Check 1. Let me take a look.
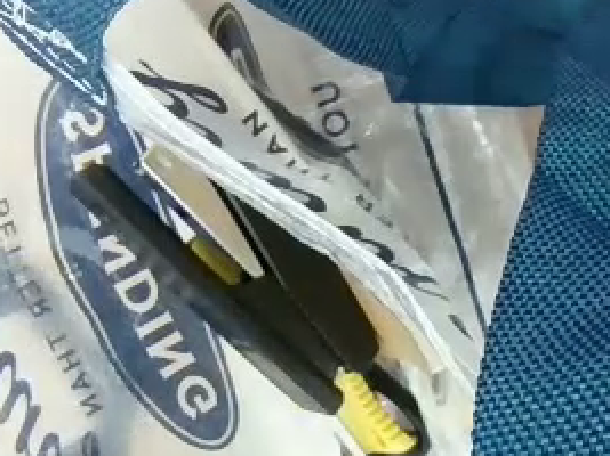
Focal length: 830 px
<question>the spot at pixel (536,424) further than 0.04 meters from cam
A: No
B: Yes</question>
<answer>B</answer>
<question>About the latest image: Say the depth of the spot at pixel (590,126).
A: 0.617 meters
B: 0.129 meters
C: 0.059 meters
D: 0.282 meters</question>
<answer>B</answer>
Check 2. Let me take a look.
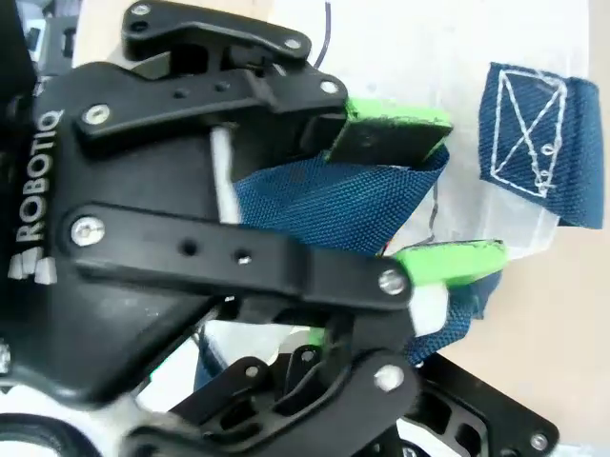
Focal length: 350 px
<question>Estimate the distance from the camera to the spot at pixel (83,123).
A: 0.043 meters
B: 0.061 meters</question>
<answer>B</answer>
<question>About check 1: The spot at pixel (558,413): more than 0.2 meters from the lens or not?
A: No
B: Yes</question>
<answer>A</answer>
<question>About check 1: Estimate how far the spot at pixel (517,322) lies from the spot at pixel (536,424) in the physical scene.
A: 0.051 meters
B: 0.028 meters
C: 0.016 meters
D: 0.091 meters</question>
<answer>C</answer>
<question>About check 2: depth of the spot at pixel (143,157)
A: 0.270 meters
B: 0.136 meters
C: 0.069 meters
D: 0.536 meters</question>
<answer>C</answer>
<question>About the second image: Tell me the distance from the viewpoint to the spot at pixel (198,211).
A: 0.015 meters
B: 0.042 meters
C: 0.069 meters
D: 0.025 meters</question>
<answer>C</answer>
